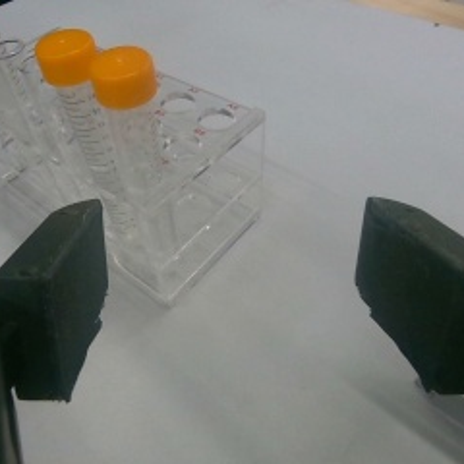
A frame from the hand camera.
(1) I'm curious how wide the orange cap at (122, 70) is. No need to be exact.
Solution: 2cm
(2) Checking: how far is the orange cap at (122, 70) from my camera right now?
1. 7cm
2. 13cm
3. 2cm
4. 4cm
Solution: 2
